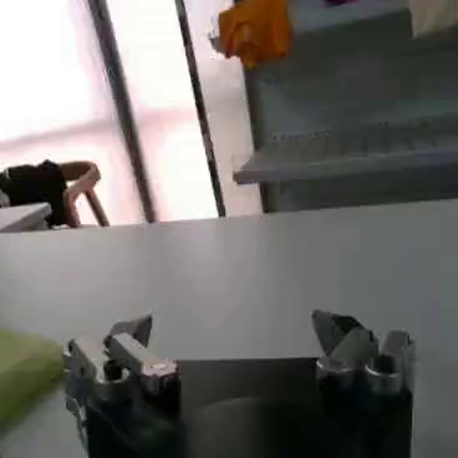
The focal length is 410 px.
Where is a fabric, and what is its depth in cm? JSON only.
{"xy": [254, 23], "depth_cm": 100.9}
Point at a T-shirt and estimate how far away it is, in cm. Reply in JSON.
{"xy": [25, 184], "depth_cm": 189.8}
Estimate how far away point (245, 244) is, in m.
0.529
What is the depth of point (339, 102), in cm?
136.9
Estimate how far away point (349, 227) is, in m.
0.515
